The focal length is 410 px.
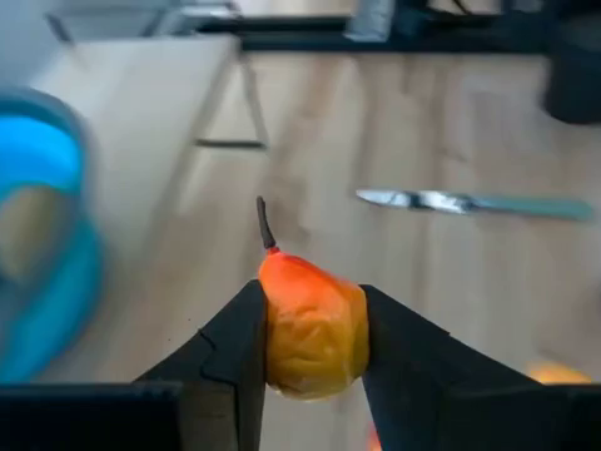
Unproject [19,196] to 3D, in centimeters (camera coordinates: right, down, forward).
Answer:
(-16.3, -1.7, 22.3)

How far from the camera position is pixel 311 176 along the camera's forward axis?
476 mm

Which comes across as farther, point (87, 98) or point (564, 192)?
point (564, 192)

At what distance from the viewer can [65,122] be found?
212mm

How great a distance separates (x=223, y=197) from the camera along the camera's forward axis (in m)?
0.470

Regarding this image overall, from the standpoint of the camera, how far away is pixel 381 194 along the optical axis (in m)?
0.449

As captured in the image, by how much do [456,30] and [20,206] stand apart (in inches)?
22.91

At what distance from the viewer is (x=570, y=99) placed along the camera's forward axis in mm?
464

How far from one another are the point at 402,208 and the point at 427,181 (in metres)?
0.048

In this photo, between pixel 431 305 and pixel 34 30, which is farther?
pixel 34 30

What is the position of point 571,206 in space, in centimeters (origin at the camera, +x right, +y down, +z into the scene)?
(26.4, -1.9, 41.2)

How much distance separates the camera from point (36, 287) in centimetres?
15.2

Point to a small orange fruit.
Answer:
[311, 328]

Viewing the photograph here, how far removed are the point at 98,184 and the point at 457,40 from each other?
512 millimetres

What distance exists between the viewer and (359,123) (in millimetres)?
521

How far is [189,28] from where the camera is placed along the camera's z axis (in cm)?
67.3

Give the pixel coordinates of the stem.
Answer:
(264, 228)

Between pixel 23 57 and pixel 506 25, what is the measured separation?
107.09 inches

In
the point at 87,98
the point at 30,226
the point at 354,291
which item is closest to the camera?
the point at 354,291
